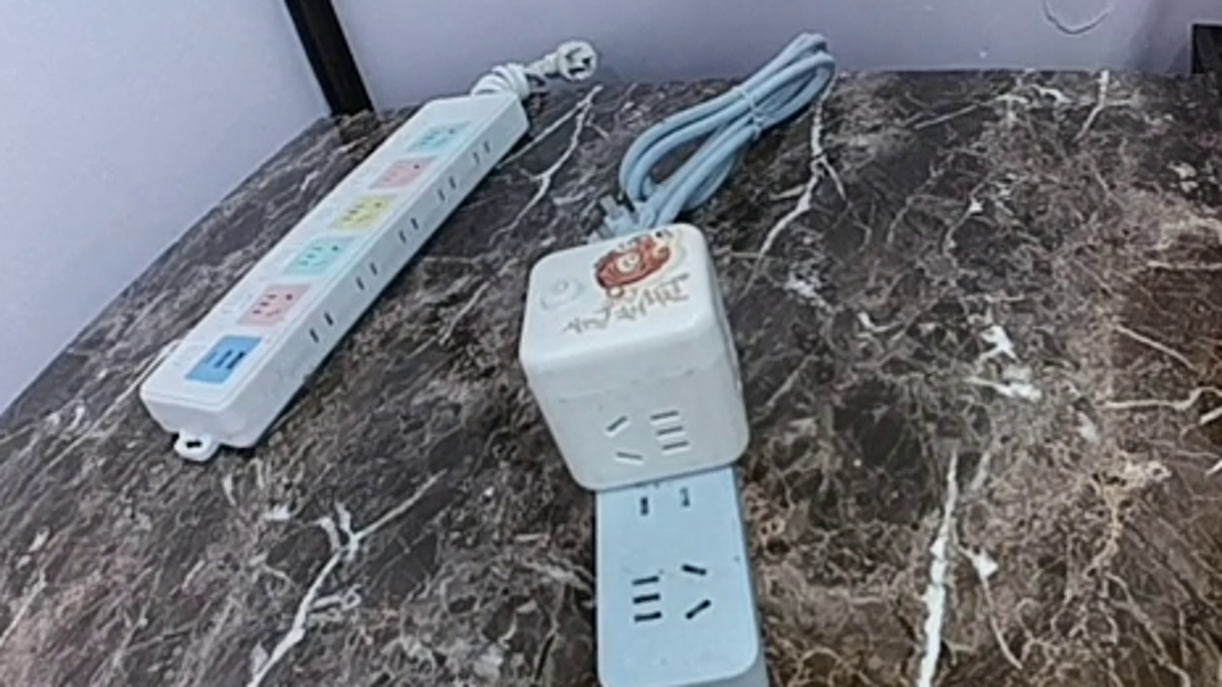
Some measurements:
Query: Copying the photo's arrangement of the white power strip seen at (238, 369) and the white cube socket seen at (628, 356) onto a shelf, which side would the white power strip occupy, right or left?
Result: left
Query: If the white cube socket were nudged slightly rightward in the image, would it get farther sideways from the white power strip?
Result: yes
